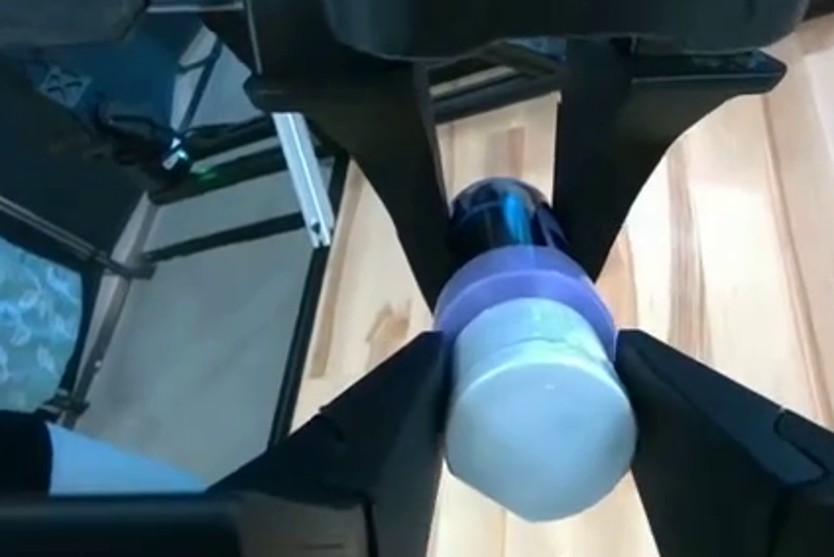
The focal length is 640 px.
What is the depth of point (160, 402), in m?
1.83
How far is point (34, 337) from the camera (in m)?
1.92
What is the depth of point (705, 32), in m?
0.06
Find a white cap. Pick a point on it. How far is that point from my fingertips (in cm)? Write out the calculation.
Where the fingertips would meet: pixel (547, 362), depth ≈ 10.9 cm
White cap: pixel (541, 424), depth ≈ 8.8 cm
Ahead = object depth - fingertip depth = 8.8 - 10.9 = -2.1 cm
Right of the fingertips ≈ -0.3 cm
Down from the fingertips ≈ 0.5 cm
Distance = √(ahead² + right² + down²) = √((-2.1)² + (-0.3)² + 0.5²) = 2.2 cm
